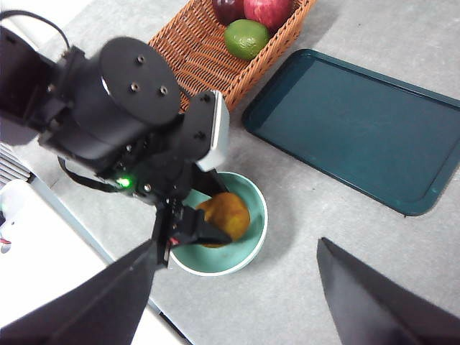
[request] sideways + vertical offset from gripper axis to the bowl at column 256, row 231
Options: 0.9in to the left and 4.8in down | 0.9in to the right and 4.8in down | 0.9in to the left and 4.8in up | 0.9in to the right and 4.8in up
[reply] 0.9in to the right and 4.8in down
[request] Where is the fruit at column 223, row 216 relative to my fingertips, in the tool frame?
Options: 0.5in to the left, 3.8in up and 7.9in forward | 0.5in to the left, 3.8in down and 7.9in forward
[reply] 0.5in to the left, 3.8in down and 7.9in forward
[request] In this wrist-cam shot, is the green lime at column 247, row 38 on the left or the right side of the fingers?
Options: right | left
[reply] right
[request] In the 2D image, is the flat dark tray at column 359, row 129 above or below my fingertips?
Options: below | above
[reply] above
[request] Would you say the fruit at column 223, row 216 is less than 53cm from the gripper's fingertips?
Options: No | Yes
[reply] Yes
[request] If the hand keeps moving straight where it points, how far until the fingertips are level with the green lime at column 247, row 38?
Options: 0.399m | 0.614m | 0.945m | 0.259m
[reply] 0.399m
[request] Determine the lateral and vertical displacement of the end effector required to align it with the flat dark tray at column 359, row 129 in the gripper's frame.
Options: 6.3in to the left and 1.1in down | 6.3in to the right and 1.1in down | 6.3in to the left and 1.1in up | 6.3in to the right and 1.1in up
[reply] 6.3in to the right and 1.1in down
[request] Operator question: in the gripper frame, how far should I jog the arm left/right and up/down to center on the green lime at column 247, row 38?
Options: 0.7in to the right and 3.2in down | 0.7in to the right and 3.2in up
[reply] 0.7in to the right and 3.2in up
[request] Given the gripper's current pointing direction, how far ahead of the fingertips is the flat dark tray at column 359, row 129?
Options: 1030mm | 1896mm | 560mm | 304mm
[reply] 304mm
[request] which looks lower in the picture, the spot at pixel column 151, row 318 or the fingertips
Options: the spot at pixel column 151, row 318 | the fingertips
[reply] the spot at pixel column 151, row 318
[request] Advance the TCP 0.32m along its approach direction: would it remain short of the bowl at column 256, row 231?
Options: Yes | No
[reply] No
